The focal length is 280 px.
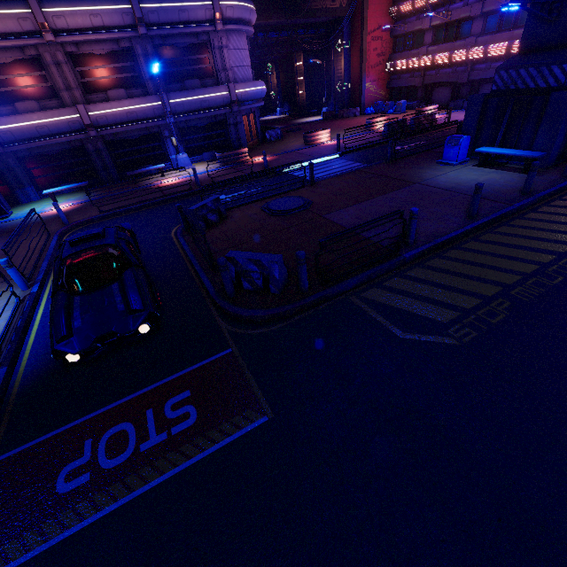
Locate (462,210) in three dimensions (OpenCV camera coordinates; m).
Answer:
(6.06, -2.47, 9.58)

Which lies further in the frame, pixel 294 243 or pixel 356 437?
pixel 294 243

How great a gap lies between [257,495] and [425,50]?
39.1 metres

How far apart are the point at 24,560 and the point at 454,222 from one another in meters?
11.5

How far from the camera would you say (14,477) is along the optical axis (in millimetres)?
4371

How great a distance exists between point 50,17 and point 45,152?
7.16 metres

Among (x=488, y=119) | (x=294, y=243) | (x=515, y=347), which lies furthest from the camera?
(x=488, y=119)

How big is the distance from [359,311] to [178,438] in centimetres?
432

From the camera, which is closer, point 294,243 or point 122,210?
point 294,243

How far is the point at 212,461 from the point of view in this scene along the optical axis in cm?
421

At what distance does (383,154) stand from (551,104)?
821 centimetres

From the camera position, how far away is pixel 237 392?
512cm

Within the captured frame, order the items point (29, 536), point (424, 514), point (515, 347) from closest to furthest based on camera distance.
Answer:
point (424, 514), point (29, 536), point (515, 347)

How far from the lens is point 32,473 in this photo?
14.4 feet

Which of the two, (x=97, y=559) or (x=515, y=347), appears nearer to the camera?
(x=97, y=559)

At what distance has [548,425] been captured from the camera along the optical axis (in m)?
4.03

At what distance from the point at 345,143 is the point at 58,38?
60.2 feet

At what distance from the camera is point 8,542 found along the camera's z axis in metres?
3.70

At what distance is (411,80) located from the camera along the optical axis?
102 ft

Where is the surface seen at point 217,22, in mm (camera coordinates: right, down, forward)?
(-4300, -16997, 18469)

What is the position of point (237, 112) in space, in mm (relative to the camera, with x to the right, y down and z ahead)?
(-3548, -13331, 22047)

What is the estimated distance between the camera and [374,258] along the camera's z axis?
25.7 feet

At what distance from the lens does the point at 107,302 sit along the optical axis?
5.98 metres
